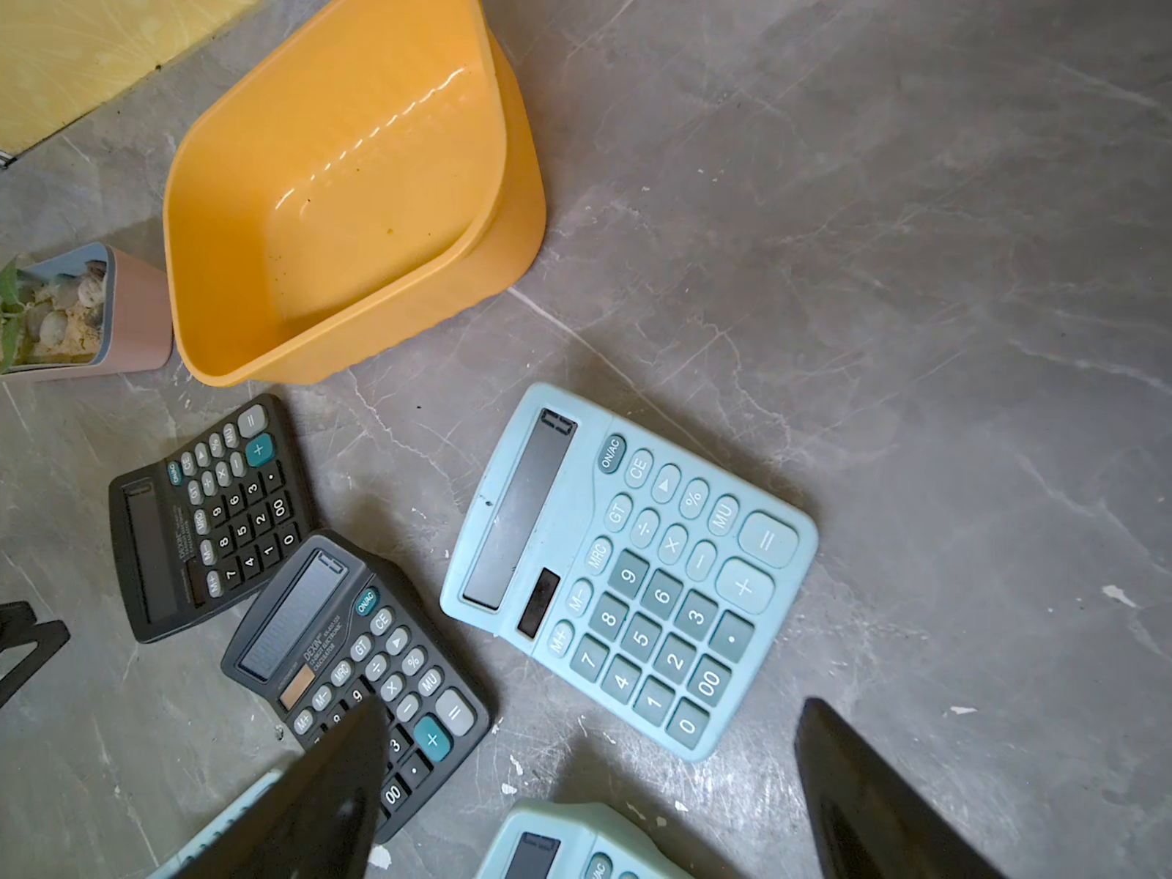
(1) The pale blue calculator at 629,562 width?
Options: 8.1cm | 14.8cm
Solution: 14.8cm
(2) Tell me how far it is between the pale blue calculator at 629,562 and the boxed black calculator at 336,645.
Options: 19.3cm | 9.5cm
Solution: 19.3cm
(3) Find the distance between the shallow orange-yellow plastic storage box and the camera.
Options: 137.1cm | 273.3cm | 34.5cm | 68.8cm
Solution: 34.5cm
